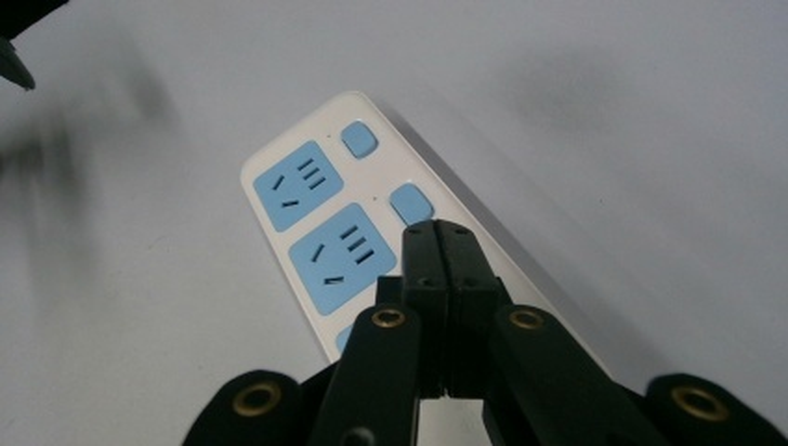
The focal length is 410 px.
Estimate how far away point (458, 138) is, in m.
0.197
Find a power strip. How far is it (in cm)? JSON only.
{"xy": [320, 227], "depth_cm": 16.1}
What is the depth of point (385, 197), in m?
0.158
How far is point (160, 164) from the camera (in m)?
0.253
